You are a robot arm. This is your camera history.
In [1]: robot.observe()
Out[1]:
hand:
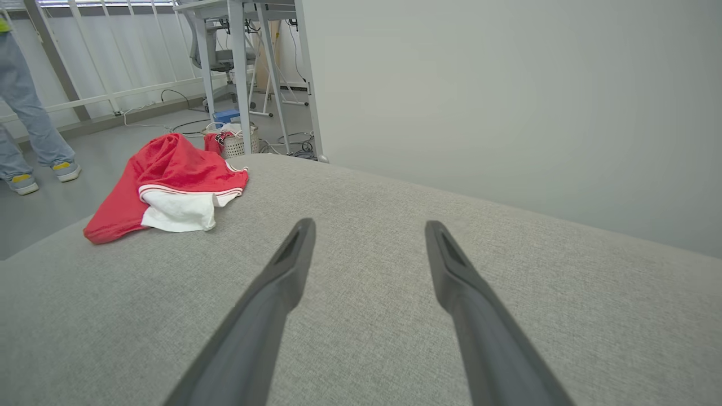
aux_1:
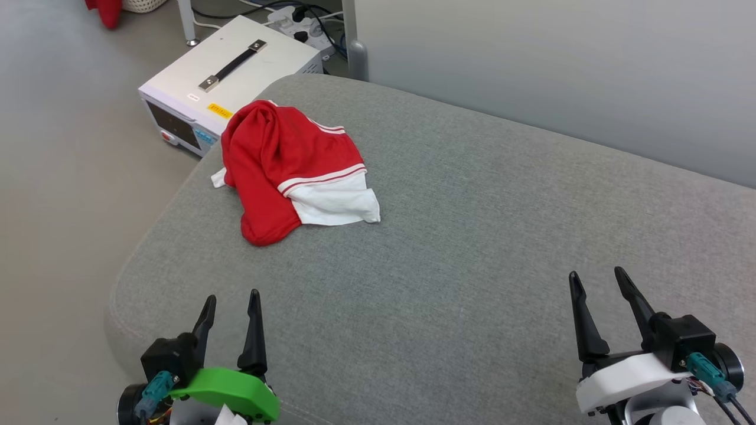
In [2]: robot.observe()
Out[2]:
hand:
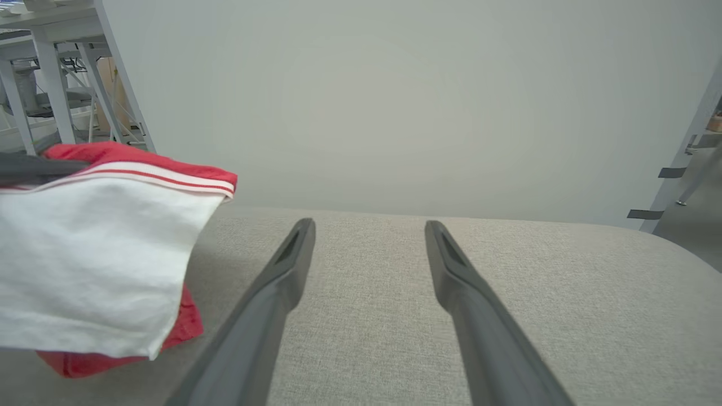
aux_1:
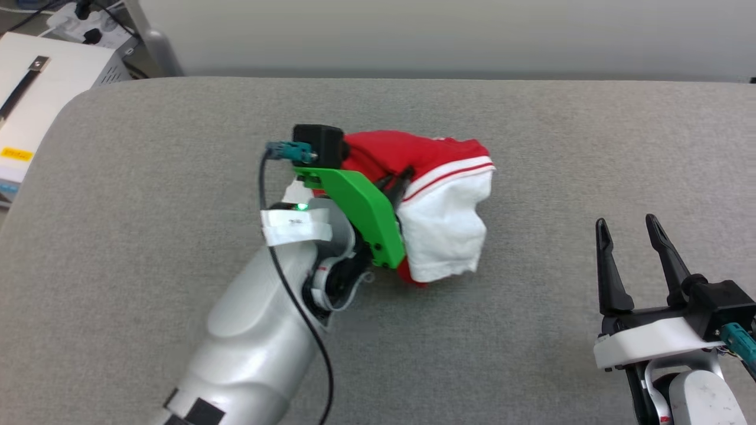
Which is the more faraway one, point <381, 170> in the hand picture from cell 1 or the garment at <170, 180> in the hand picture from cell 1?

point <381, 170> in the hand picture from cell 1

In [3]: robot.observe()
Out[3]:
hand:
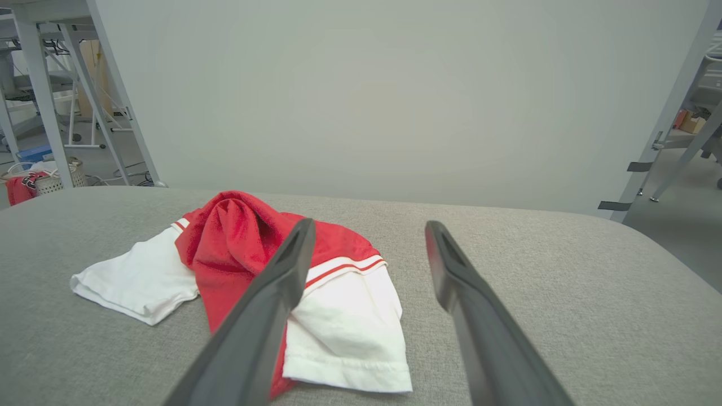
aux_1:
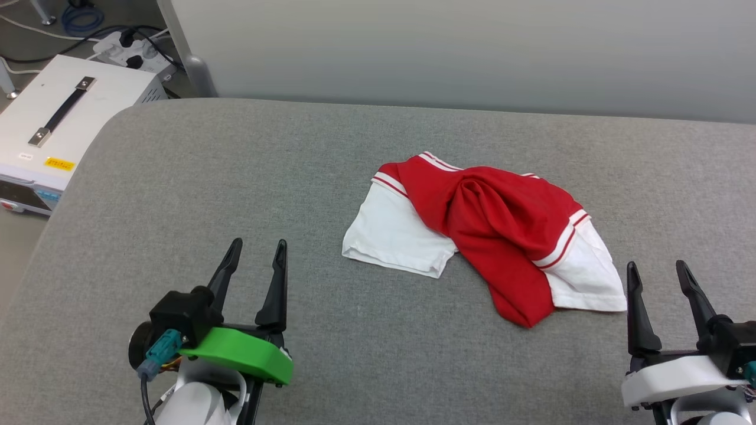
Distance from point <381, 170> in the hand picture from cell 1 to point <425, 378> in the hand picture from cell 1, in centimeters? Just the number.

59.0

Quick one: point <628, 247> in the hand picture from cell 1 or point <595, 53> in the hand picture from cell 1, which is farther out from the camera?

point <595, 53> in the hand picture from cell 1

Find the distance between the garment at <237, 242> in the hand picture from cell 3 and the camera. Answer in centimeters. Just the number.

23.9

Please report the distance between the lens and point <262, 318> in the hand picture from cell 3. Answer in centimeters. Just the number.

6.8

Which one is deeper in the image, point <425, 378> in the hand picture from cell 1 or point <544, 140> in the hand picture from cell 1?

point <544, 140> in the hand picture from cell 1

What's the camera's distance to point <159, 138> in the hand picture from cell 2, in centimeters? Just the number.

71.2

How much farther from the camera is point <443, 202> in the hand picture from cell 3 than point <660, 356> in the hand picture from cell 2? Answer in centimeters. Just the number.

43.9

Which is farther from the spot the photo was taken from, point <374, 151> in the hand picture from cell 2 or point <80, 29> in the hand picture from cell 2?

point <80, 29> in the hand picture from cell 2

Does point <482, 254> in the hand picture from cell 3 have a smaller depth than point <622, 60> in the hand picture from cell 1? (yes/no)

yes

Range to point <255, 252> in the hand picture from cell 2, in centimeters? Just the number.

33.9

